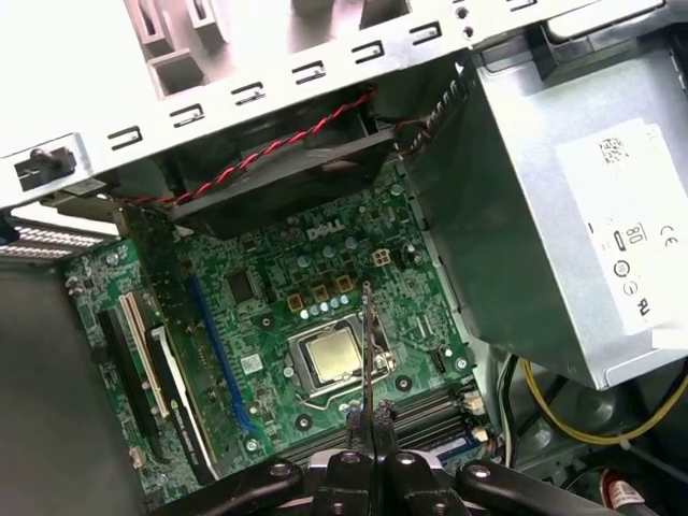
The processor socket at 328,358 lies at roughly 29.3 centimeters from the camera.
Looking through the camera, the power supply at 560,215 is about 16.3 centimeters away.
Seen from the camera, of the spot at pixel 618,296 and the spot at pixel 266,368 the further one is the spot at pixel 266,368.
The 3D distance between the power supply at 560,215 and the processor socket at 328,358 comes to 18.1 centimeters.
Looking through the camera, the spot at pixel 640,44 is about 16.5 centimeters away.
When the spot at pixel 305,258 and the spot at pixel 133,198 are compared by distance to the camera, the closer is the spot at pixel 133,198.
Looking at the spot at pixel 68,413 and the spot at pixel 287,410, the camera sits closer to the spot at pixel 68,413.
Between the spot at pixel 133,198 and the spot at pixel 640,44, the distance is 20.9 centimeters.
